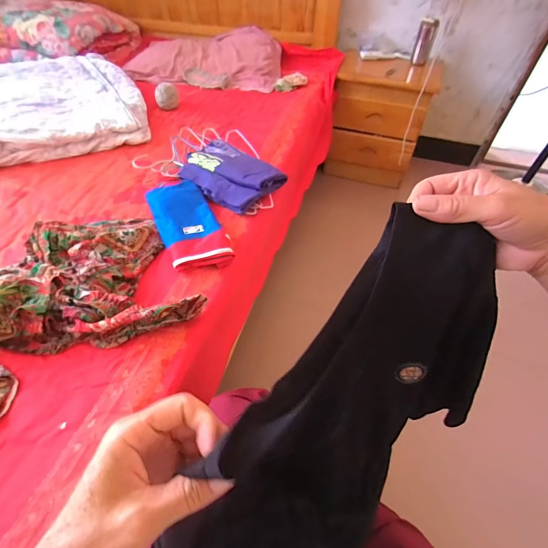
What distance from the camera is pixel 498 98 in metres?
1.633

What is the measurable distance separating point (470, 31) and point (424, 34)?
0.270 m

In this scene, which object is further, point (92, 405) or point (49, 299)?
point (49, 299)

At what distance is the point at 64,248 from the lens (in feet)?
2.185

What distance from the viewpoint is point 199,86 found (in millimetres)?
1372

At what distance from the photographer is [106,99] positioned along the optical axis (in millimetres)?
1083

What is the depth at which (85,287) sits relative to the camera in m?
0.588

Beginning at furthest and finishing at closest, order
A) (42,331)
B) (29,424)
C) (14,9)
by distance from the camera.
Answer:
(14,9), (42,331), (29,424)

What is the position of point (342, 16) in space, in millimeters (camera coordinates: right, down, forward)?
(343, -1293, 1604)

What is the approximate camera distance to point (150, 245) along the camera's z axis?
709 mm

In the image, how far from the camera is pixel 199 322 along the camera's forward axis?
60.1 centimetres

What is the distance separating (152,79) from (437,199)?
4.974 feet

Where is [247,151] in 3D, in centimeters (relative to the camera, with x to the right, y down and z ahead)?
(-8.5, -39.0, 101.3)

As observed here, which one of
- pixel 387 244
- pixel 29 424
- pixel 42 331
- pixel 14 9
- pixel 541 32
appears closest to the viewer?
pixel 387 244

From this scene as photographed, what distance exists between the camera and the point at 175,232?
708 mm

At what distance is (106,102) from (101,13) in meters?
0.827

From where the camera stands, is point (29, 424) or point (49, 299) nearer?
point (29, 424)

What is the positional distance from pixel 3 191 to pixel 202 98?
0.788m

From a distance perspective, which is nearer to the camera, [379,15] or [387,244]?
[387,244]

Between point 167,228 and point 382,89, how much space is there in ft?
3.929

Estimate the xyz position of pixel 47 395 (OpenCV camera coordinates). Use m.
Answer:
(-0.361, 0.193, 0.510)

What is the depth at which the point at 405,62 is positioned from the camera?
1.468 metres

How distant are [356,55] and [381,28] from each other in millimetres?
162
